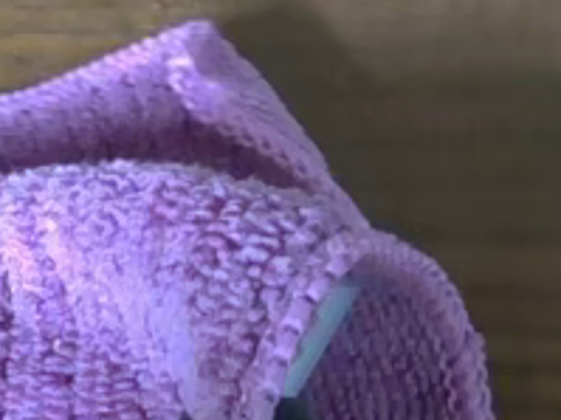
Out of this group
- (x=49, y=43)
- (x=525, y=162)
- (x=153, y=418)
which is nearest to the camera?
(x=153, y=418)

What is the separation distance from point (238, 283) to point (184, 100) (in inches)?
1.84

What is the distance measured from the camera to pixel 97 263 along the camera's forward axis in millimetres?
124

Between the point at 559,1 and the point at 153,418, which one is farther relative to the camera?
the point at 559,1

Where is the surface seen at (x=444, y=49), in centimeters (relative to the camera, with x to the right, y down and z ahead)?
(2.7, -2.7, 15.1)

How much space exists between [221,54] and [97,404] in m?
0.058

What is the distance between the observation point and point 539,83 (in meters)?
0.147

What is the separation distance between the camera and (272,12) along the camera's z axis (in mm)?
158

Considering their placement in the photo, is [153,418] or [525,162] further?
[525,162]

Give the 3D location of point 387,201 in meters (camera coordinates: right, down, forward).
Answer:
(0.017, -0.002, 0.147)

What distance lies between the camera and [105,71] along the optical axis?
152 millimetres

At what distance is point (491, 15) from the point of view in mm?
151

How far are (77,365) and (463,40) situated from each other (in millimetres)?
80

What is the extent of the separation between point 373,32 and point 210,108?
0.032 metres

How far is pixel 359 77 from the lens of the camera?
0.153 meters

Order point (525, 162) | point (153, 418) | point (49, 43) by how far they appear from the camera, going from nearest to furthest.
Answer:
point (153, 418) → point (525, 162) → point (49, 43)

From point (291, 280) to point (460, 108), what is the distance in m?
0.056

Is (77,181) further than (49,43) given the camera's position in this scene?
No

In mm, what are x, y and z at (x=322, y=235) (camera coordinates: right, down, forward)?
(5, 3, 110)

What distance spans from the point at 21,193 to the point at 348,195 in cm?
5.1

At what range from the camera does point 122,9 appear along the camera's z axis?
16.5 cm

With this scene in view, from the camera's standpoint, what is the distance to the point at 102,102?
0.151 metres

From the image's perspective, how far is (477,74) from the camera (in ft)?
0.489
